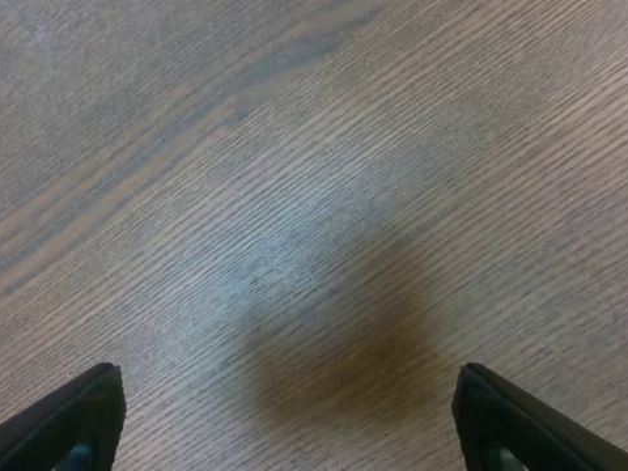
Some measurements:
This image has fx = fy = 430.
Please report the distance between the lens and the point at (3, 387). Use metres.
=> 0.169 metres
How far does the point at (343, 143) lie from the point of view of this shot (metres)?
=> 0.164 metres
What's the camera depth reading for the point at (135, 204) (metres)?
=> 0.171 metres
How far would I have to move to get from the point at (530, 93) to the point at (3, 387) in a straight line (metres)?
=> 0.236 metres
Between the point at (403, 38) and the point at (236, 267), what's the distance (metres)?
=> 0.108 metres
